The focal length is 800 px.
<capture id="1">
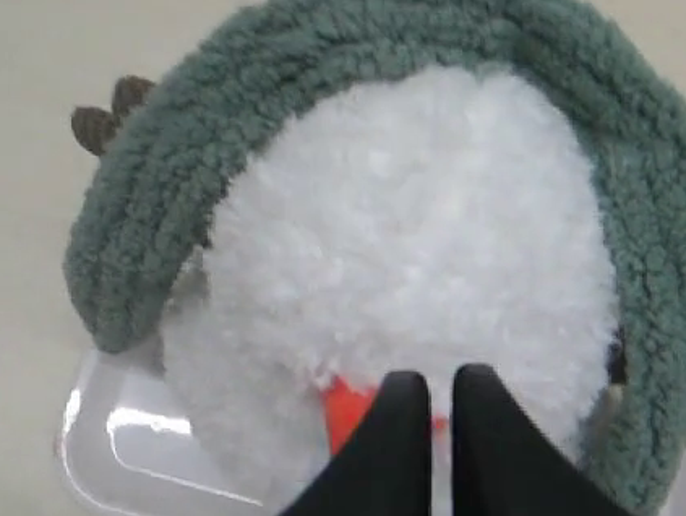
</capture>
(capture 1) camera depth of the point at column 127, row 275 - 25 cm.
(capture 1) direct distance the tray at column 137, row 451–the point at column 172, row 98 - 18 cm.
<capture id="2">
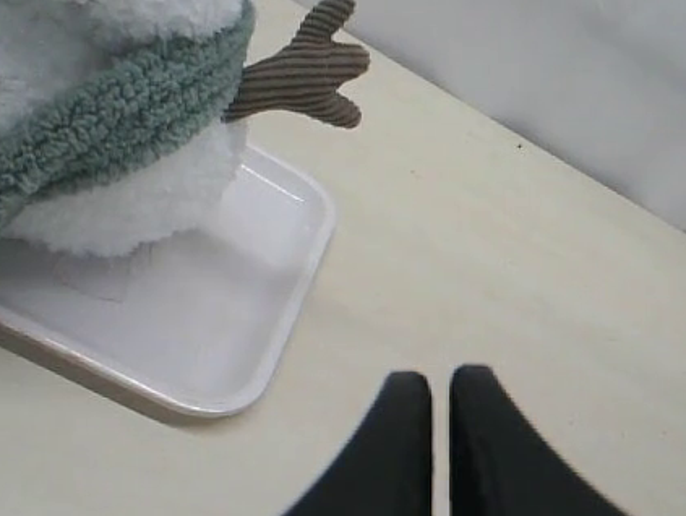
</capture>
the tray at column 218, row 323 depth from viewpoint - 37 cm.
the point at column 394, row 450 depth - 9 cm.
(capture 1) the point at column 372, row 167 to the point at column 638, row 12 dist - 29 cm.
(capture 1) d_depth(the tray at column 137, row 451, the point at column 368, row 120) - 15 cm.
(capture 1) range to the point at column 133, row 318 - 28 cm.
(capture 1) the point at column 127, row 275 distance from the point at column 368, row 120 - 10 cm.
